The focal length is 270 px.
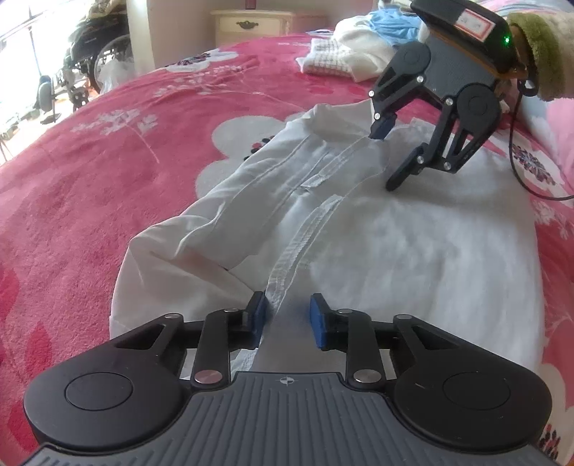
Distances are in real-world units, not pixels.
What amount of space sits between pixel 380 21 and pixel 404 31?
7.3 cm

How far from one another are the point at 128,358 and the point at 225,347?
0.030 metres

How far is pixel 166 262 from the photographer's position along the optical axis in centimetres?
15.4

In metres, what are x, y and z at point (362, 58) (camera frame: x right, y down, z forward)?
(0.151, -0.373, 0.458)

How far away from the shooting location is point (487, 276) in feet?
0.562

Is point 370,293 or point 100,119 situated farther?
point 100,119

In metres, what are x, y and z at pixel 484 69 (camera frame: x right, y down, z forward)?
(0.171, -0.147, 0.154)

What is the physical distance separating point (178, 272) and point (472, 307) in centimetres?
20.3

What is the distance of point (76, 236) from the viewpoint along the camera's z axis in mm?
199

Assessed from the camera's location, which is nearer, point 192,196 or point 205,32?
point 192,196

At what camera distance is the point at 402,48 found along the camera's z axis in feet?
0.682

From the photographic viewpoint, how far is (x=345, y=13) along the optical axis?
41.97 inches

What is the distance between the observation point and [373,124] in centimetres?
25.1

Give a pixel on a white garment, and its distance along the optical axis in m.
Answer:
(413, 244), 0.194 m

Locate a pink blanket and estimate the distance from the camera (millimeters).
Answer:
[90,179], 246 millimeters

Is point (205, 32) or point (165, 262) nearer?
point (165, 262)

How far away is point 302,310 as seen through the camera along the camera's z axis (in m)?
0.153

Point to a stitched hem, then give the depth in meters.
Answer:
[298, 237], 0.186 meters

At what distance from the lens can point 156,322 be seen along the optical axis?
0.086 metres

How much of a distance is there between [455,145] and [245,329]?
21.0 centimetres
